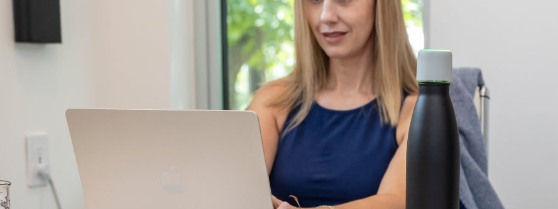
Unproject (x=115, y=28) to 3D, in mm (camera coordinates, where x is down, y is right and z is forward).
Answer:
(-211, -452, 2468)

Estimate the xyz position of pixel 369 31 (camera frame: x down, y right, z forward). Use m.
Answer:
(-0.16, 0.20, 1.93)

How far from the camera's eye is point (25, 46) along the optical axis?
2.15 meters

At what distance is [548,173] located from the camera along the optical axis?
218 centimetres

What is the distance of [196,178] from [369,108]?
2.46 feet

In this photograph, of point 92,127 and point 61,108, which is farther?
point 61,108

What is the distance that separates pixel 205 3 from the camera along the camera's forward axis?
2.66 m

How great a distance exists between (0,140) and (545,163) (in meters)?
1.31

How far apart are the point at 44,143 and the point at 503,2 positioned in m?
1.20

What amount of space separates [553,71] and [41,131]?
1.28 metres

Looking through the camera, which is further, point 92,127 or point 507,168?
point 507,168

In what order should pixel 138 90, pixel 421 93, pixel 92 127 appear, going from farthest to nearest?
pixel 138 90 > pixel 92 127 > pixel 421 93

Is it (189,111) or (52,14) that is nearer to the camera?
(189,111)

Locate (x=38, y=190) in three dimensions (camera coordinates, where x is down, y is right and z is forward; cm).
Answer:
(21, -60, 224)

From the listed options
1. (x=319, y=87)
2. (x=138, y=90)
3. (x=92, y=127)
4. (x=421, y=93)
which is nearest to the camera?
(x=421, y=93)

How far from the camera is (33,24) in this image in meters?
2.11

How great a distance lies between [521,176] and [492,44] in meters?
0.34

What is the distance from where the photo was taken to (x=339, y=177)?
6.15 ft

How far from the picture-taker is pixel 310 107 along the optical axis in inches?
77.9

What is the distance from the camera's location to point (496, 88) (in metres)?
2.22

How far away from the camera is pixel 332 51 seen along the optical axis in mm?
1913

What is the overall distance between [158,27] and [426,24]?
2.43 feet

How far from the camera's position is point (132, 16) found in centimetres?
247
